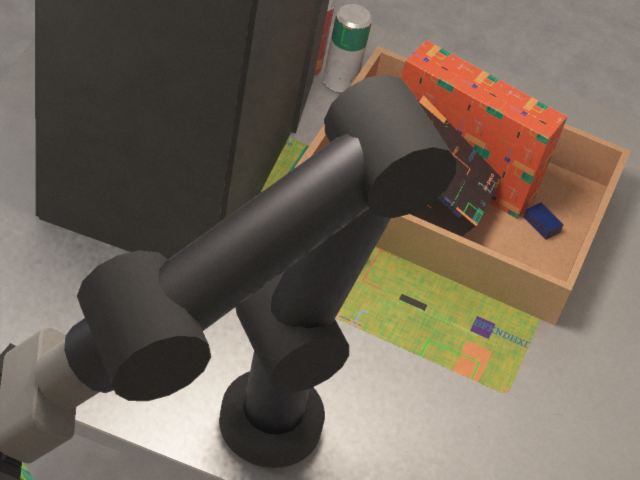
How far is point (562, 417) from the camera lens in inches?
67.92

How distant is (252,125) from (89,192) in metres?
0.24

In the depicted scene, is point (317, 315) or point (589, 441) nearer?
point (317, 315)

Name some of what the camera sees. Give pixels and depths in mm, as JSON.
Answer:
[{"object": "can", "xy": [347, 46], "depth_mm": 1987}, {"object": "block", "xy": [543, 220], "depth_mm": 1918}]

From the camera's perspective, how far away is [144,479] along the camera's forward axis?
2354 mm

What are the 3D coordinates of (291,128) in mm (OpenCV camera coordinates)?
(-41, -161, 1977)

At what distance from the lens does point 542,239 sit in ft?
6.30

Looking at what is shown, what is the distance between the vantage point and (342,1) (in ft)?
10.80

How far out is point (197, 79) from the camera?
1539mm

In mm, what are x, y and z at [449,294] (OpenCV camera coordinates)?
(173, 73, 1830)

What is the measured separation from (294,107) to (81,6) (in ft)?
1.58

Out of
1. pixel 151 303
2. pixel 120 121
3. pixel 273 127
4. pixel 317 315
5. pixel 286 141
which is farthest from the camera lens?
pixel 286 141

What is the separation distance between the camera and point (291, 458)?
5.251 feet

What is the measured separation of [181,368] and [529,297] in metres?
0.69

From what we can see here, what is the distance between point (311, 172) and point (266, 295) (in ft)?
0.79

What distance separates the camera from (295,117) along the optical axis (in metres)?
1.96

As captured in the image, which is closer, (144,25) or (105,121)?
(144,25)

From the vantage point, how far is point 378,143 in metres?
1.28
